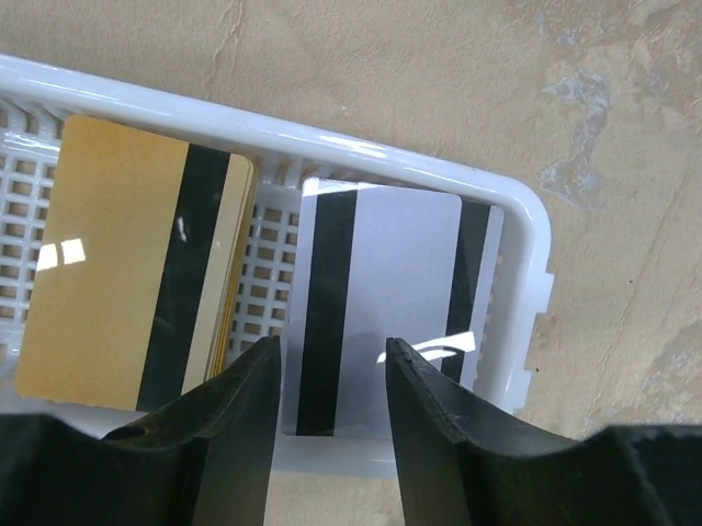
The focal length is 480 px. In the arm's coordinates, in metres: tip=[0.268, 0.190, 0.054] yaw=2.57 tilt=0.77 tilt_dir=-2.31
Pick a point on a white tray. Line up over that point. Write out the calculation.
White tray: at (22, 93)
Going straight down, the gripper lands at: (328, 346)
Error right in the picture ≈ -0.086 m
Error up in the picture ≈ 0.075 m
Picture right, in the arm's axes = (cos(yaw), sin(yaw)) = (cos(2.57), sin(2.57)) = (-0.841, 0.541)
Picture up, in the arm's axes = (-sin(yaw), cos(yaw)) = (-0.541, -0.841)
Move = error right × picture right + error up × picture up = -0.086 × (-0.841, 0.541) + 0.075 × (-0.541, -0.841) = (0.032, -0.110) m
Goal = tip + move = (0.268, 0.190) + (0.032, -0.110) = (0.300, 0.080) m
Length of the move = √(0.032² + (-0.110)²) = 0.115 m
Already lined up (within 0.02 m)? 0.115 ≥ 0.02, so no
